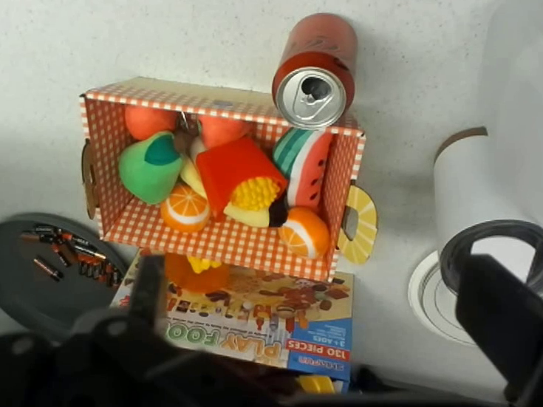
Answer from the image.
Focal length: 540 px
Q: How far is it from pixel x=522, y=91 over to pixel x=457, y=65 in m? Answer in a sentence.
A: They're about 0.158 m apart.
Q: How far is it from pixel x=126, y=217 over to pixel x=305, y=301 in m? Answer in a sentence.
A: They're about 0.250 m apart.
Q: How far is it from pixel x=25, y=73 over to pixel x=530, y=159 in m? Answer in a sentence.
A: They're about 0.548 m apart.
